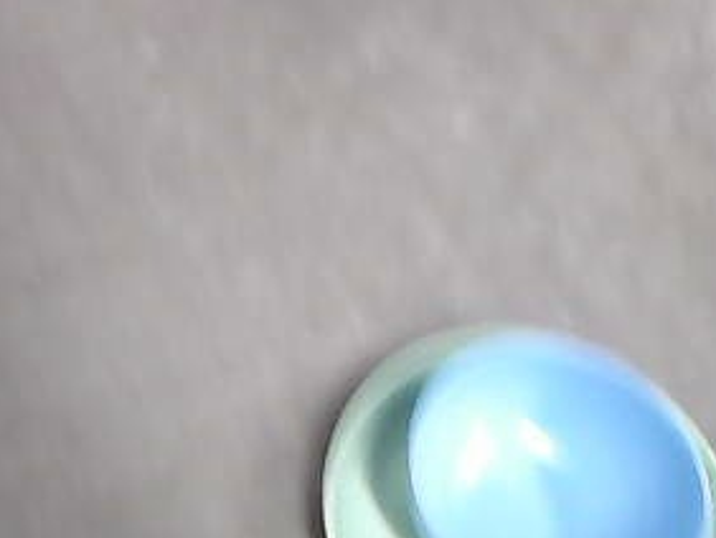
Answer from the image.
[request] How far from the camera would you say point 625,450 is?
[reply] 20.9 in or so.
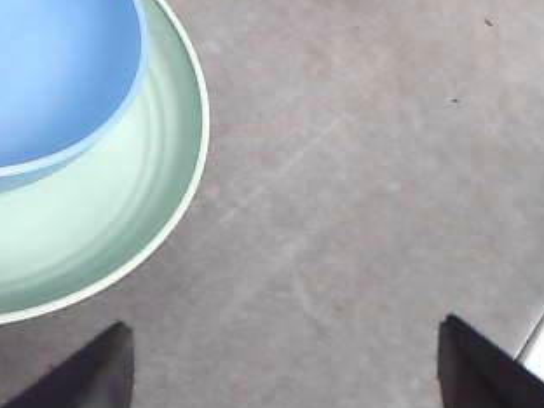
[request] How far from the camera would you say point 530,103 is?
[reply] 19.2 in or so.
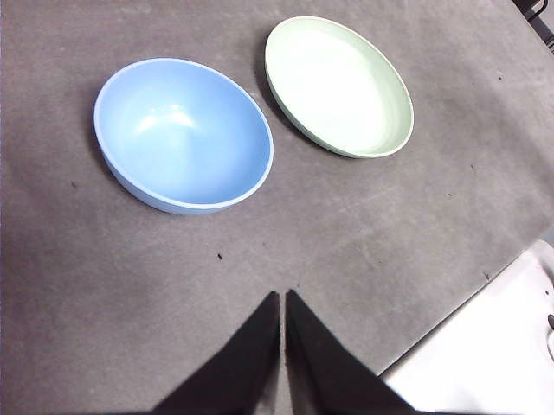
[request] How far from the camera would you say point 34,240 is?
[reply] 10.8 in or so.
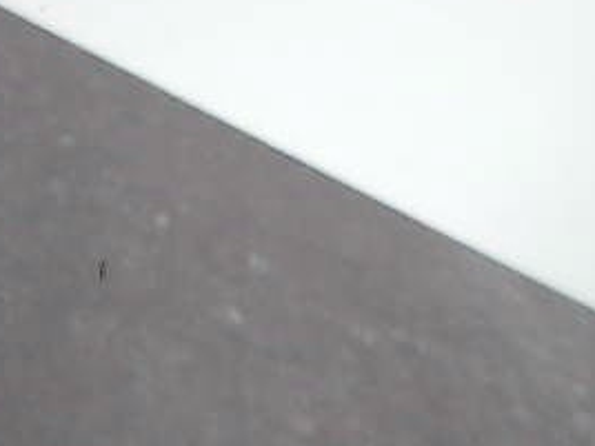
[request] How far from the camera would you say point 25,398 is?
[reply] 15.9 in or so.
